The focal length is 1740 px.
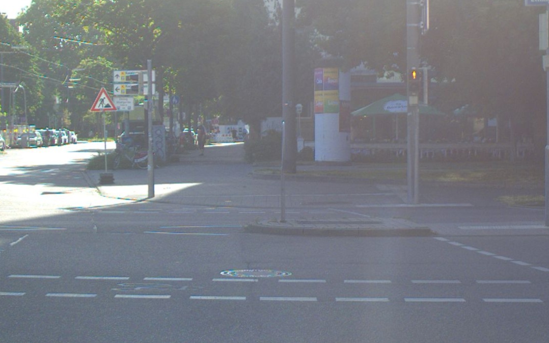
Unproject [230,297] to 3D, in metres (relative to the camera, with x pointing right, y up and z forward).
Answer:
(-0.42, -1.19, 16.60)

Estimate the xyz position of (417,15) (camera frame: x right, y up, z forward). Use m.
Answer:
(3.71, 4.02, 45.20)

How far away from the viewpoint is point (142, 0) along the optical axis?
7644 cm

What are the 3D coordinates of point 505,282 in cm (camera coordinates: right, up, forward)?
(242, -115, 1833)

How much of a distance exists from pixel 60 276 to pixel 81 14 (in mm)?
61395

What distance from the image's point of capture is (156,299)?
16311mm

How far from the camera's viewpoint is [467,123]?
77.3 meters

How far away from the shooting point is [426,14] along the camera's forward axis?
4062 cm

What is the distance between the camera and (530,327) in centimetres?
1456

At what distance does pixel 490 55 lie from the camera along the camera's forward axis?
48636 millimetres

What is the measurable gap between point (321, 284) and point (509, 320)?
11.4 ft

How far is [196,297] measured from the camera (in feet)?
54.4

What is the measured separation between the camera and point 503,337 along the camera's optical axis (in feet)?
45.6

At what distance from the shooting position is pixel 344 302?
53.6 feet

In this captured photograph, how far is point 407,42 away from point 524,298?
29.2 metres
